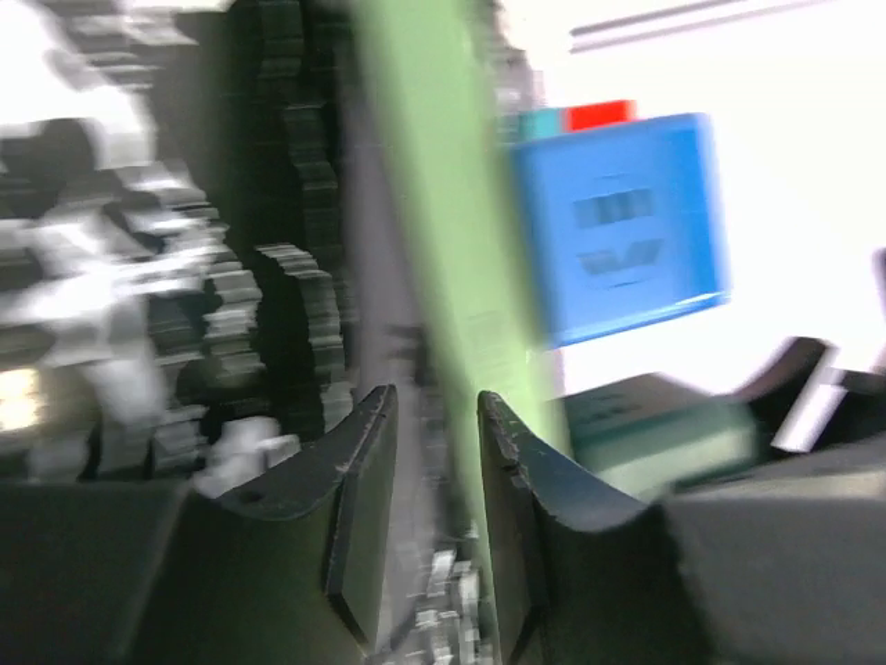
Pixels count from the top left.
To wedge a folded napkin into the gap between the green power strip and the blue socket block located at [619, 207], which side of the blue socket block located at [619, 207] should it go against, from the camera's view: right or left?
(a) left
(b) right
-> a
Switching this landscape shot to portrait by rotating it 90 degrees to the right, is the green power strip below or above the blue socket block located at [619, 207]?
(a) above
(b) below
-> a
